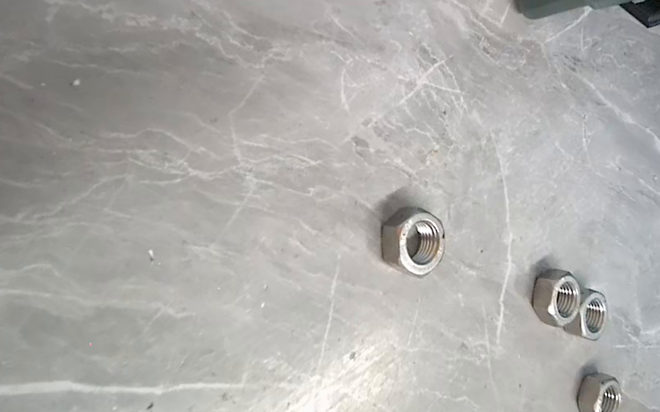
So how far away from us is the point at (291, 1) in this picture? Roughly 20.0cm.
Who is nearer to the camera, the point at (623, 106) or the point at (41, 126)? The point at (41, 126).
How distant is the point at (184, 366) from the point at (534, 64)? Roughly 20.3cm.
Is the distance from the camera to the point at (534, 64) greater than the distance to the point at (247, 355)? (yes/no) Yes.
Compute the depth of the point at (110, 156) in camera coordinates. Roughly 17.5cm.
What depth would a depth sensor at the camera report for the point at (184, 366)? Roughly 18.7cm.
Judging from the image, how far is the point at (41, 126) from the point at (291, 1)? Roughly 8.8cm.
